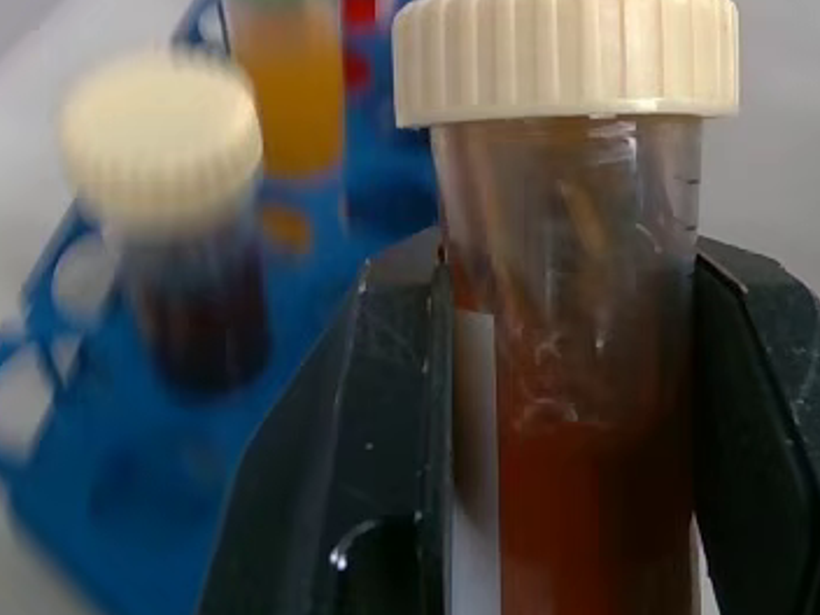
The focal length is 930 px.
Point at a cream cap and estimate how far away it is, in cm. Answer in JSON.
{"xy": [557, 43], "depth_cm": 7.3}
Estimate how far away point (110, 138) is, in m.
0.154
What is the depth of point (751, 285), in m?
0.079
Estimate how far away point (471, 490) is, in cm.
8.5
